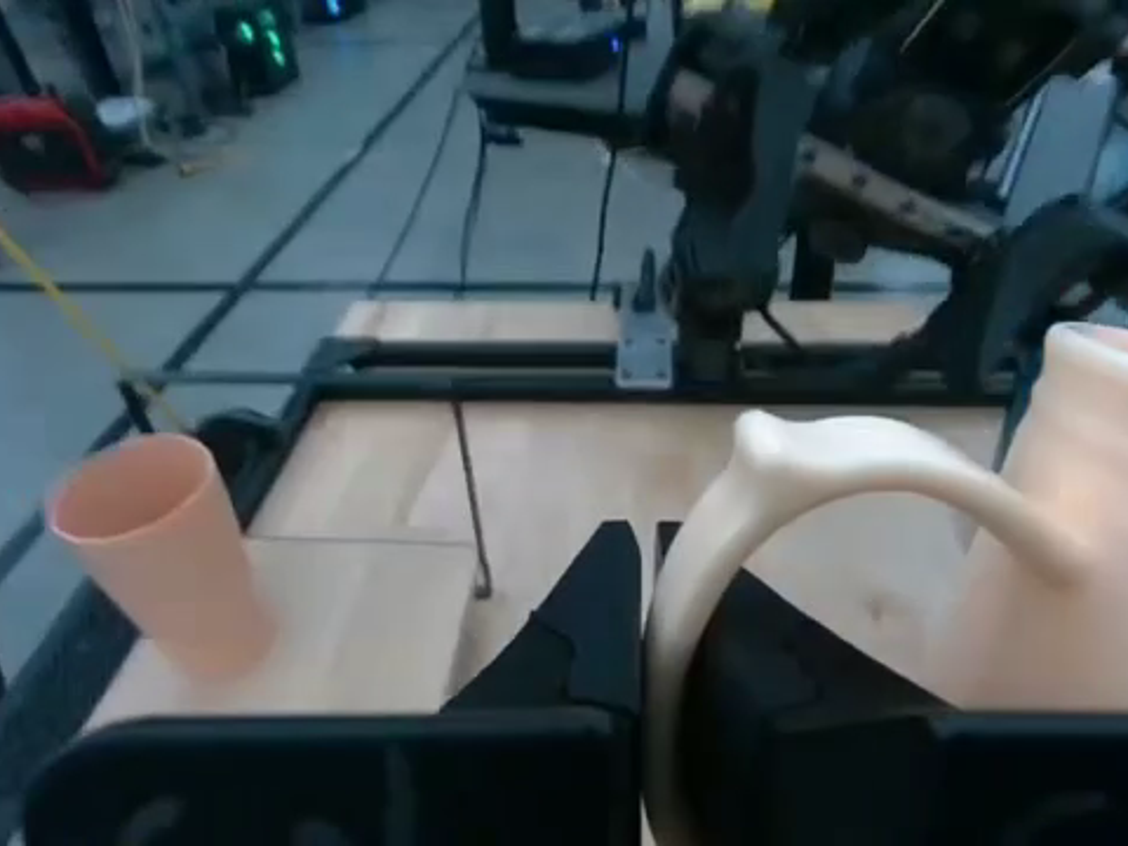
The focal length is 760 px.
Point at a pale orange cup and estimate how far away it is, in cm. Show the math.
Location: (139, 506)
Edges: (101, 455), (262, 654)
Apparent size = √((262 - 101)² + (654 - 455)²) = 256 px
Physical size ≈ 14.0 cm
Depth = focal length · physical size / apparent size = 760 · 14.0 / 256 = 41.6 cm
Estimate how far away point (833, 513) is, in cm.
56.9
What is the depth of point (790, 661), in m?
0.066
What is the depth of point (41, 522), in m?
1.855
